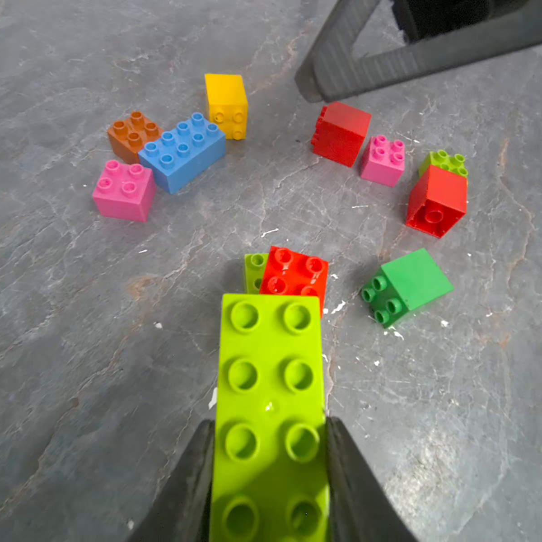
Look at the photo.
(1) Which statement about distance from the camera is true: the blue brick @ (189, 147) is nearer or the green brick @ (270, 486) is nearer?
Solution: the green brick is nearer
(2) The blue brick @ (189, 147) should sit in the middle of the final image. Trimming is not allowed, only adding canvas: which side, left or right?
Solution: left
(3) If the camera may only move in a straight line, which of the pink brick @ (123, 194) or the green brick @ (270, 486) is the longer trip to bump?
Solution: the pink brick
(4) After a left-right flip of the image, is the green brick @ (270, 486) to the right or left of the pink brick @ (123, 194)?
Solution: left
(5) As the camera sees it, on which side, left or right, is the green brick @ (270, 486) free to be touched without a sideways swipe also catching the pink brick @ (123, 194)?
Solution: right
